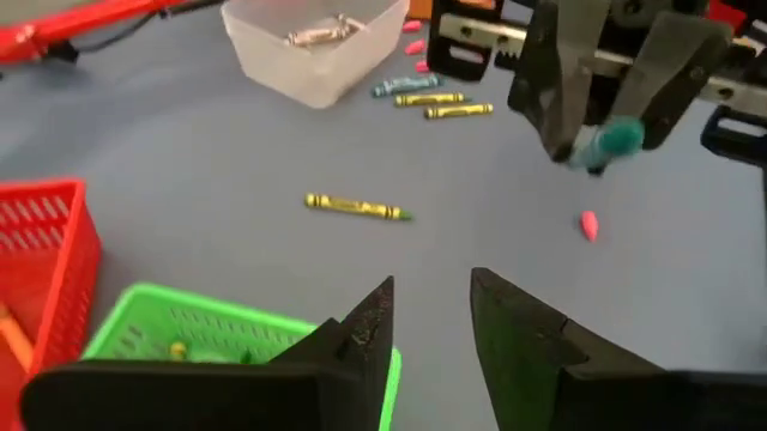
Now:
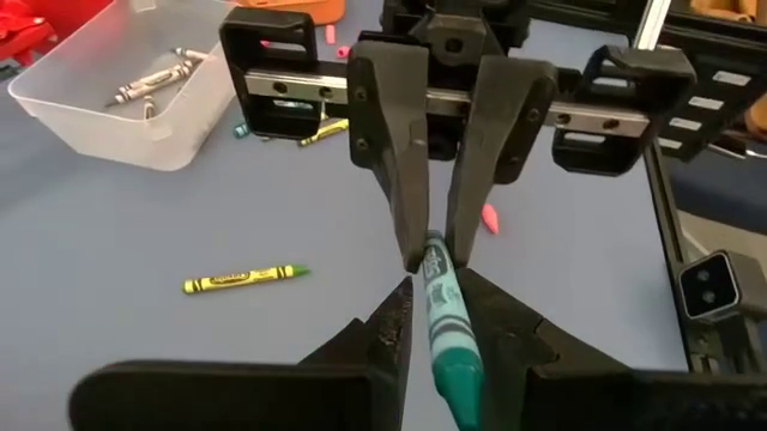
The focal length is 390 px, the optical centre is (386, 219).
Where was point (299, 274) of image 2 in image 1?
[402, 219]
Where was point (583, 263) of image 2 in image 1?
[677, 293]
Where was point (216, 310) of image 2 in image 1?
[327, 226]
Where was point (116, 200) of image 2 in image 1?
[266, 118]
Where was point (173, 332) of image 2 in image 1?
[289, 231]
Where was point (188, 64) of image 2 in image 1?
[346, 29]
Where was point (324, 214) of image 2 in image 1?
[435, 178]
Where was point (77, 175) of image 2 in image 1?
[240, 92]
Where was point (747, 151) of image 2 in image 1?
out of view
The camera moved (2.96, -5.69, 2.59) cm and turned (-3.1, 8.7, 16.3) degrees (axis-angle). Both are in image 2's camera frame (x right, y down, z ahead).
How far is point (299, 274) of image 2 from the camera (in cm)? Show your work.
Match in image 1: (402, 219)
Lens distortion: small
Corrected for the turn = (402, 219) rotated by (3.1, -8.7, -16.3) degrees = (340, 202)
Disparity in y = 202 - 274 = -72 px
Pixels from centre = 202 - 219 = -17 px
Depth = (focal length * move down - pixels from centre * move ahead) / disparity = (390 * (-5.69) - (-17) * 2.59) / (-72) = (-2219.1 - (-44.03)) / (-72) = -2175.07 / (-72) = 30.2 cm
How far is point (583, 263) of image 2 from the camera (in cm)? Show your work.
Match in image 1: (677, 293)
Lens distortion: small
Corrected for the turn = (677, 293) rotated by (3.1, -8.7, -16.3) degrees = (599, 197)
Disparity in y = 197 - 263 = -66 px
Pixels from centre = 197 - 219 = -22 px
Depth = (focal length * move down - pixels from centre * move ahead) / disparity = (390 * (-5.69) - (-22) * 2.59) / (-66) = (-2219.1 - (-56.98)) / (-66) = -2162.12 / (-66) = 32.8 cm
